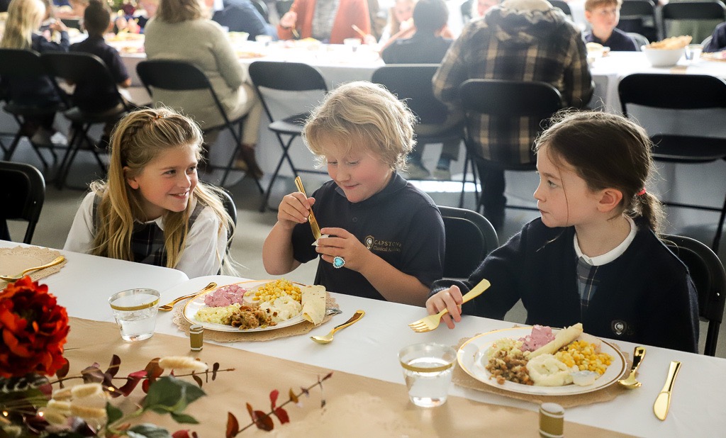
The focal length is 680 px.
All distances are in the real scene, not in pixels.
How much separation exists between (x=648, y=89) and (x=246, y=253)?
2.01 metres

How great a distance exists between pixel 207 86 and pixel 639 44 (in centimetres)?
308

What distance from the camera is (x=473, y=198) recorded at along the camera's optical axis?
407 centimetres

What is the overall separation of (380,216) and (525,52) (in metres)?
1.67

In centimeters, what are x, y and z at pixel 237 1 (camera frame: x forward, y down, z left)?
(600, -191, 110)

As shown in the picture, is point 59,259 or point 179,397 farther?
point 59,259

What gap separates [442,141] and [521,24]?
767mm

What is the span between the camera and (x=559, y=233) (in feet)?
4.80

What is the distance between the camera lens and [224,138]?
4449 mm

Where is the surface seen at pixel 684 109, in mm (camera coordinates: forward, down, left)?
(3043, -489, -1435)

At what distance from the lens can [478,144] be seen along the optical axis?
3264 millimetres

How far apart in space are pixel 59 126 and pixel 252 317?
450 centimetres

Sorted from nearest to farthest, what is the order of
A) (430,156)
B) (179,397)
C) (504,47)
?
(179,397) < (504,47) < (430,156)

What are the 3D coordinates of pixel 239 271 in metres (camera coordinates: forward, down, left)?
(3.16, 0.24, 0.57)

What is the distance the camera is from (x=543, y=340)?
1056mm

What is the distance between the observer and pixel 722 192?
131 inches

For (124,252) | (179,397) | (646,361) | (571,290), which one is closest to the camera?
(179,397)

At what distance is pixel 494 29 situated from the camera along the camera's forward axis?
305cm

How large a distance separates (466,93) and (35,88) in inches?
123

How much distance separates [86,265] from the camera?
60.4 inches

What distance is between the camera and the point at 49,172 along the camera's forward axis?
4.86m

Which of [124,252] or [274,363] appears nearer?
[274,363]

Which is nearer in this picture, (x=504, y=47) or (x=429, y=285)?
(x=429, y=285)
